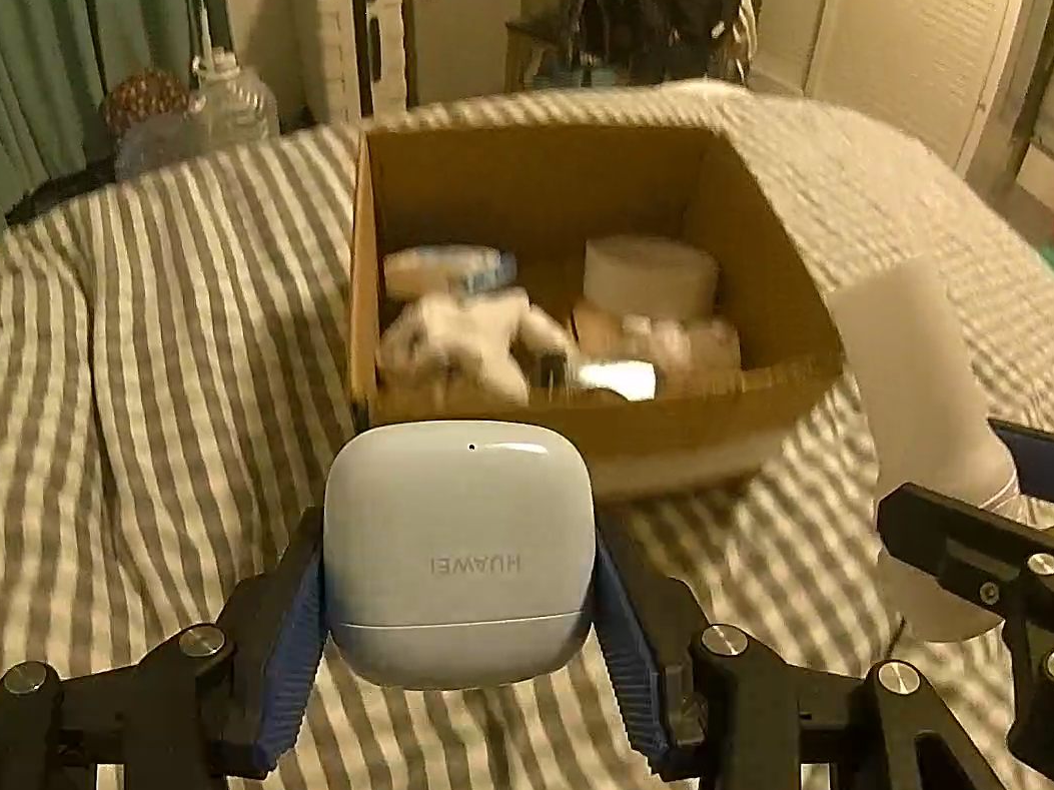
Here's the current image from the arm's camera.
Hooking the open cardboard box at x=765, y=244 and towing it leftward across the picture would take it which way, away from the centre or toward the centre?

Toward the centre

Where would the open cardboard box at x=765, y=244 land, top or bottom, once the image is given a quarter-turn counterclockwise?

Top

